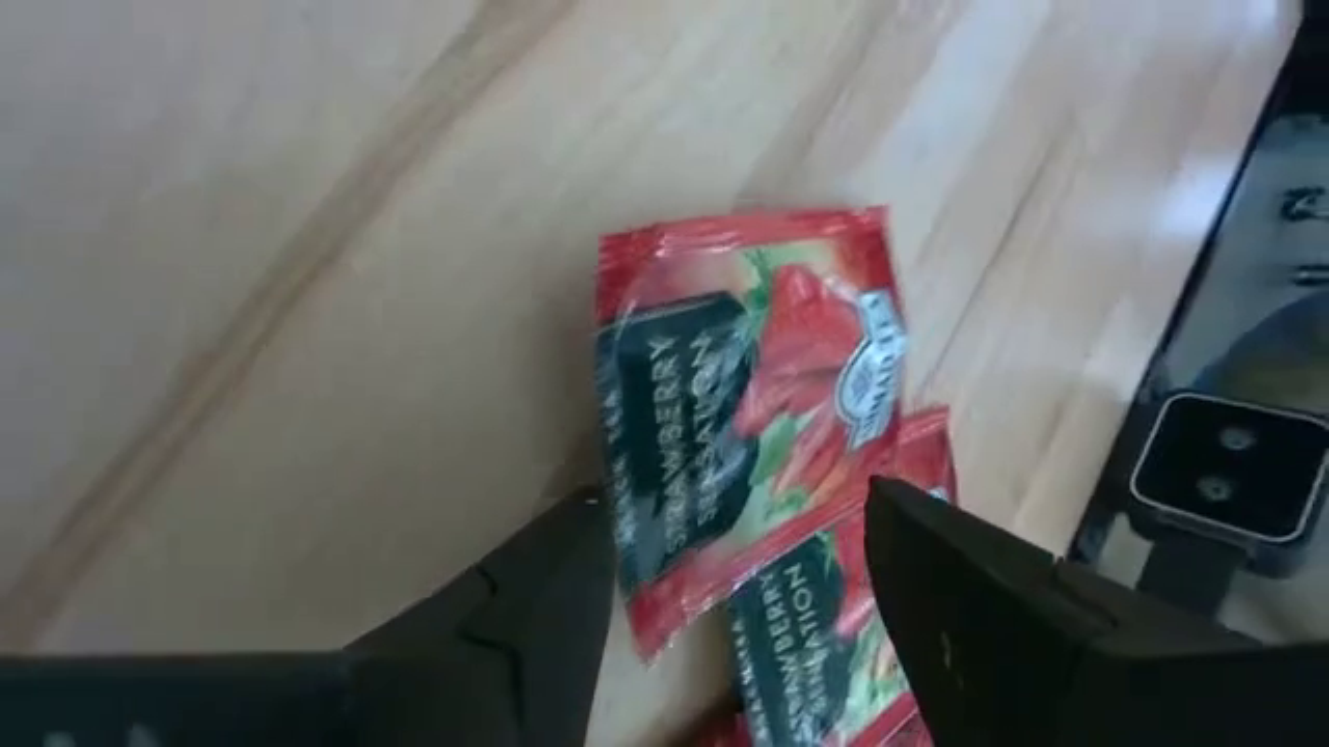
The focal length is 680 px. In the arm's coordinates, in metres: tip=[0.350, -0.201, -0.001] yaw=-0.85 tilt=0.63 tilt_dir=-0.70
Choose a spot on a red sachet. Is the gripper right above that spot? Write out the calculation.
Red sachet: at (740, 451)
Going straight down, the gripper lands at: (732, 497)
Gap right in the picture ≈ -0.003 m
Gap up in the picture ≈ 0.010 m
Picture right, in the arm's axes = (cos(yaw), sin(yaw)) = (cos(-0.85), sin(-0.85)) = (0.660, -0.751)
Picture up, in the arm's axes = (-sin(yaw), cos(yaw)) = (0.751, 0.660)
Move = gap right * picture right + gap up * picture up = -0.003 * (0.660, -0.751) + 0.010 * (0.751, 0.660) = (0.006, 0.009) m
Target = tip + move = (0.350, -0.201) + (0.006, 0.009) = (0.356, -0.192) m
Distance to move = sqrt(0.006^2 + 0.009^2) = 0.011 m
Lined up (within 0.02 m)? 0.011 < 0.02, so yes
